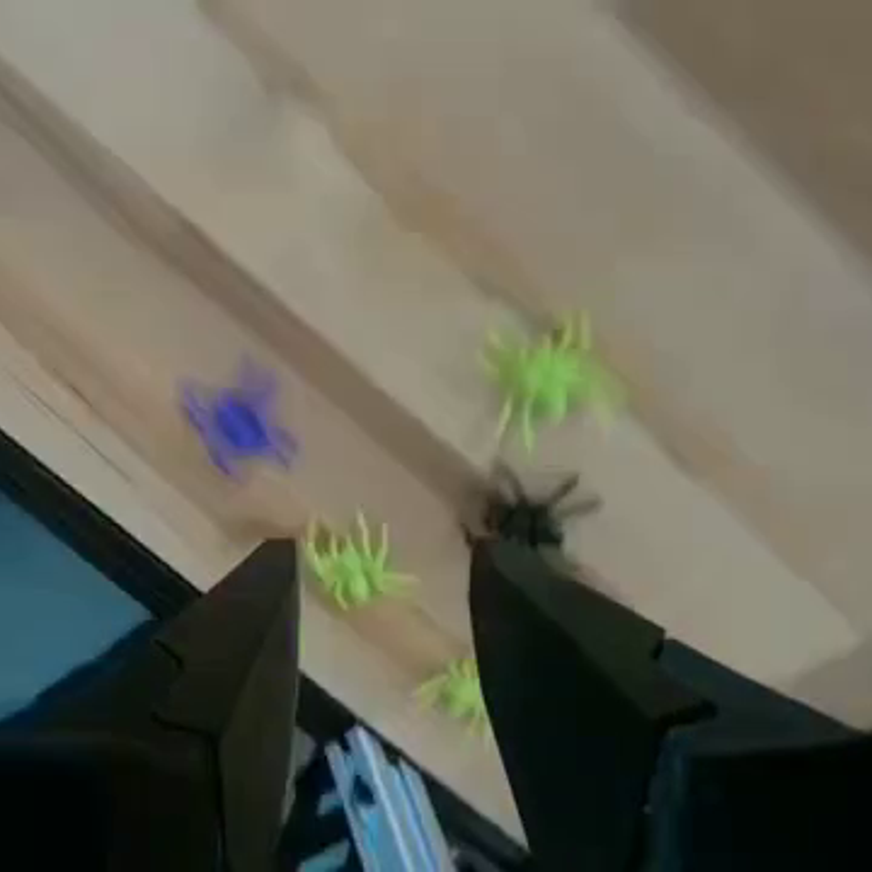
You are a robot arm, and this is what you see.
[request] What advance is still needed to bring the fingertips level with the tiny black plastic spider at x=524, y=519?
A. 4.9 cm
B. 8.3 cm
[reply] B
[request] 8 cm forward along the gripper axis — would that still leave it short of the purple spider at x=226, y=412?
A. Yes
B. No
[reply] A
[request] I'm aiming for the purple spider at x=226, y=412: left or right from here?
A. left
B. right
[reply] A
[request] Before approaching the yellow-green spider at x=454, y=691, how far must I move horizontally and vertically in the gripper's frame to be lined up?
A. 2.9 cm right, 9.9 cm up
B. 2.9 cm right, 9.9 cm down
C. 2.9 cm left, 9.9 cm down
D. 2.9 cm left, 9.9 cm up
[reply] B
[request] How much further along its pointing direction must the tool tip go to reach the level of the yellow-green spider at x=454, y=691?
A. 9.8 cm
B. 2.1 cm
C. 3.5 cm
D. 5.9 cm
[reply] A
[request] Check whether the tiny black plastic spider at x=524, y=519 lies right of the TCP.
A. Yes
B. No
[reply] A
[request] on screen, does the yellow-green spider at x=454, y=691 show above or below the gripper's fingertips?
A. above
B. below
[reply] B
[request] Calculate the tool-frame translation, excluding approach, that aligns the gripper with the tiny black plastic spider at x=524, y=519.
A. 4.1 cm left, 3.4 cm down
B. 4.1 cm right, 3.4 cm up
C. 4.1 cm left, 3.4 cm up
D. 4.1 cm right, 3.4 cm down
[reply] D
